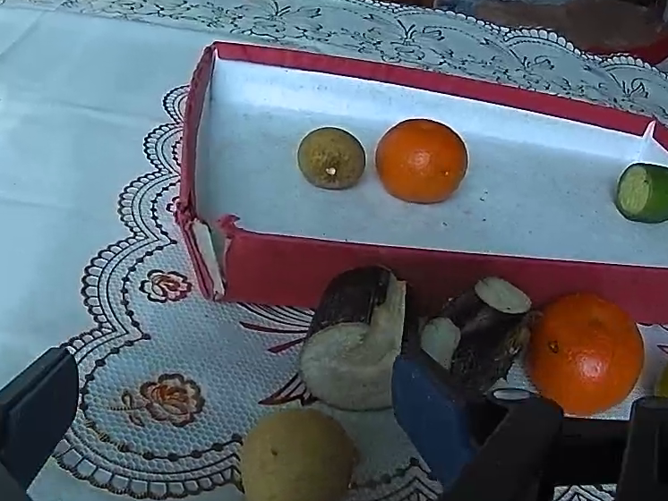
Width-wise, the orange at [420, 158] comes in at 4.4 cm.
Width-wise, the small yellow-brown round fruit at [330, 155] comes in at 3.1 cm.
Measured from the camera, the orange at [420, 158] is 29.5 cm away.
